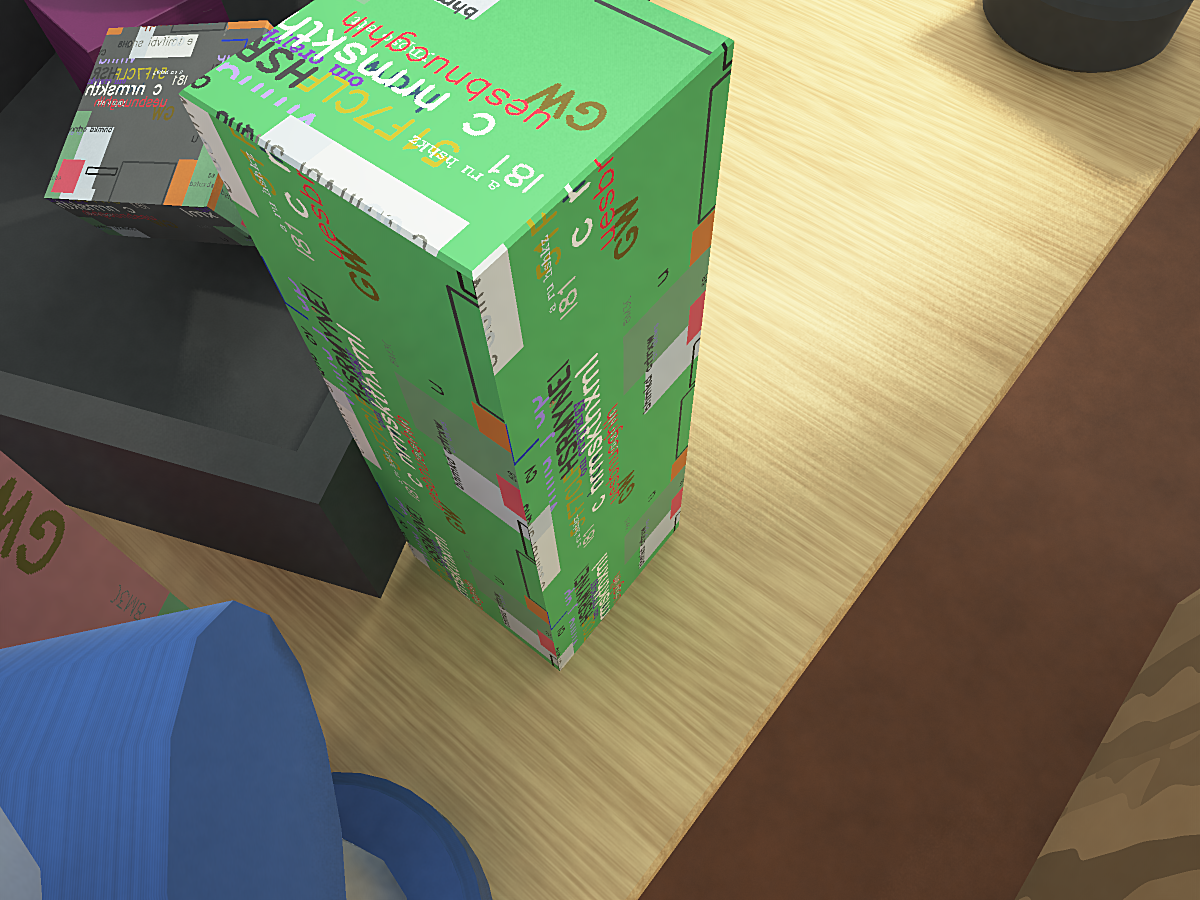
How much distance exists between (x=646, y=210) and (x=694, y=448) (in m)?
0.189

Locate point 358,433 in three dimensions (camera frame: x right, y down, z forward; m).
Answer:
(-0.066, -0.005, 0.249)

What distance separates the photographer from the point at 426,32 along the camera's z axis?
0.162 metres

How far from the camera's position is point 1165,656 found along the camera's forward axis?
0.867m

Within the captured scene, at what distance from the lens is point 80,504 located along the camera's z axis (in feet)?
1.108

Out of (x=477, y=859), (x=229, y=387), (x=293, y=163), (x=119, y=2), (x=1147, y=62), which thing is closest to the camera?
(x=293, y=163)

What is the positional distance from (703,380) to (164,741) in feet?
0.949

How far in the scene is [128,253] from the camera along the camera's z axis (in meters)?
0.403

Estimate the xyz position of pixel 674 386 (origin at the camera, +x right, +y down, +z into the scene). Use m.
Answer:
(0.020, -0.017, 0.239)

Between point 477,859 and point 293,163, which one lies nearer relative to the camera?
point 293,163

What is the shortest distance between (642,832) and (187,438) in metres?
0.183

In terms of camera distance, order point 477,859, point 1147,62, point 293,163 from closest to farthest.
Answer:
point 293,163 < point 477,859 < point 1147,62

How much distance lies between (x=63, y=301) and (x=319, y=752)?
0.324m

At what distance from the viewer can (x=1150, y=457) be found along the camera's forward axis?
40.56 inches

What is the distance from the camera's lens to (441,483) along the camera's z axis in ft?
0.754

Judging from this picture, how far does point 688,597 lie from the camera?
32.0 cm

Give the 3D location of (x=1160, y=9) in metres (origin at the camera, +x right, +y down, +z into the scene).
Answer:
(0.260, -0.204, 0.422)

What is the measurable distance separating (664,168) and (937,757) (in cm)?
84.9

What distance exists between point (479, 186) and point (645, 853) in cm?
21.7

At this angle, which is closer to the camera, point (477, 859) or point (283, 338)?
point (477, 859)

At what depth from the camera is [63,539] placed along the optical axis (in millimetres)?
187

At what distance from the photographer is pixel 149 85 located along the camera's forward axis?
0.340 m
